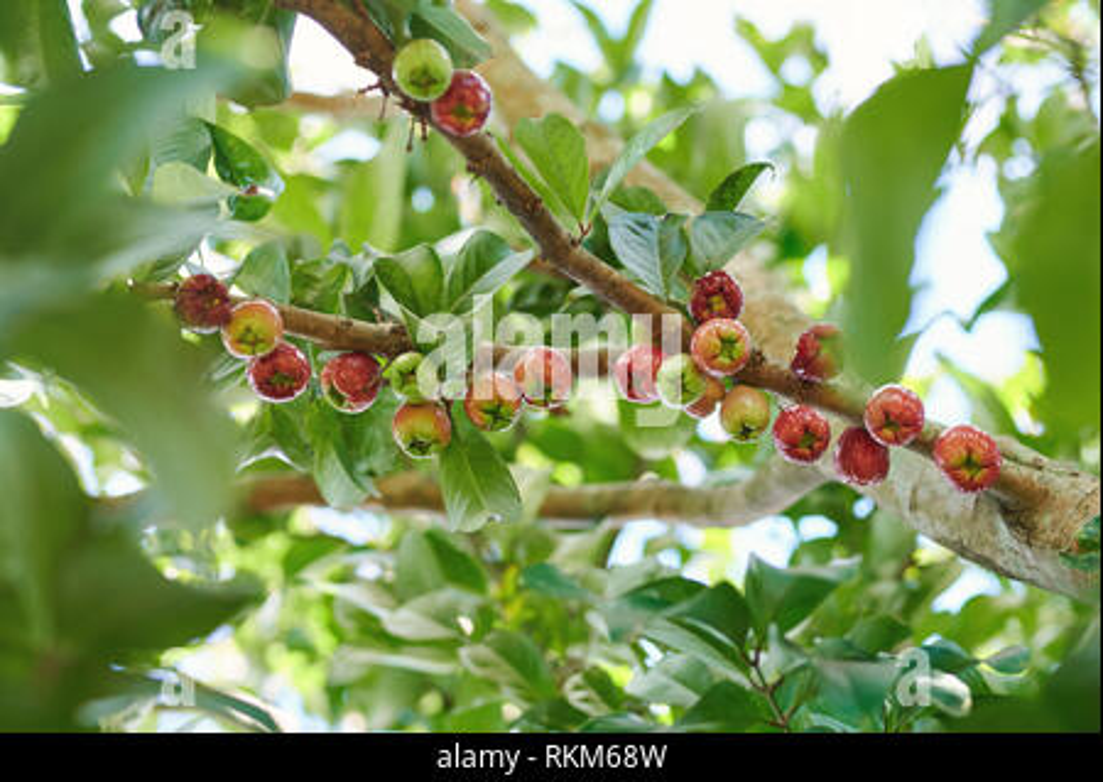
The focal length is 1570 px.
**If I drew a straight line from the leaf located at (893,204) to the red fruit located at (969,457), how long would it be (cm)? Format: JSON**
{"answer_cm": 44.1}

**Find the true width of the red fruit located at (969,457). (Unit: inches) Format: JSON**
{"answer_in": 1.8}

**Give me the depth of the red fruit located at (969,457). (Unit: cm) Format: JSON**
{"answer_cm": 103.2}

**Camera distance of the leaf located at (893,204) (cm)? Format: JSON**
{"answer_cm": 63.0}

